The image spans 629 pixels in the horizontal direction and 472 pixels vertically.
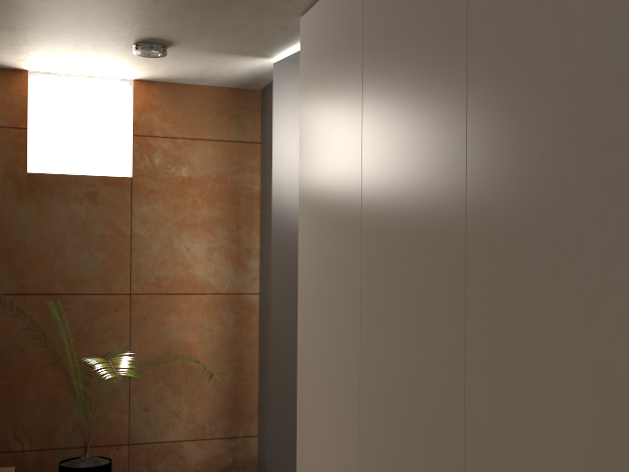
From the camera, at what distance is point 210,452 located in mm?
5225

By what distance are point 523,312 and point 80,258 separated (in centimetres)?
361

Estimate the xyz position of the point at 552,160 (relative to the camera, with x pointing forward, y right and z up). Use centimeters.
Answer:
(188, 54, 17)

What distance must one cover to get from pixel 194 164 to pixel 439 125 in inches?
120

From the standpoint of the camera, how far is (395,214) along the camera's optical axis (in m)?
2.73

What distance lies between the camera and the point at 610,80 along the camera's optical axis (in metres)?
1.69

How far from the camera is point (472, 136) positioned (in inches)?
88.3

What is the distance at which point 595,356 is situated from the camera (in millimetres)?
1703

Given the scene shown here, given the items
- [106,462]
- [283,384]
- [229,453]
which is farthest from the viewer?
[229,453]

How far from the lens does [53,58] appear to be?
470cm

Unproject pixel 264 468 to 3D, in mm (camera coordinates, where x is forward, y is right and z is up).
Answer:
(5149, -312, -1452)

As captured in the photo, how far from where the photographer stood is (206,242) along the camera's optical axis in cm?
527

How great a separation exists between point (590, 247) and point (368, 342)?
131 centimetres

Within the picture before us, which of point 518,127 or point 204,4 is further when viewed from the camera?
point 204,4

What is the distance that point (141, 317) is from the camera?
513 cm

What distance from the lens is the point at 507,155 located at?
2.06 m

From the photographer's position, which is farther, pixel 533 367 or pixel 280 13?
pixel 280 13

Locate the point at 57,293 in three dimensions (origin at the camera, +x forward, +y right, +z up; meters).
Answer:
(4.99, -1.52, -0.34)

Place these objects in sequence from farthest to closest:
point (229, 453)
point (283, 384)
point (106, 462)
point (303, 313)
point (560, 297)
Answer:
point (229, 453) > point (106, 462) > point (283, 384) > point (303, 313) > point (560, 297)

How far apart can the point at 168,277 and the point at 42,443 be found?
1216mm

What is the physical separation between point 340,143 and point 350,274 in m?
0.53

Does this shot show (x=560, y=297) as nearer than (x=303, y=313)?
Yes

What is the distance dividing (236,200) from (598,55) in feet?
12.4
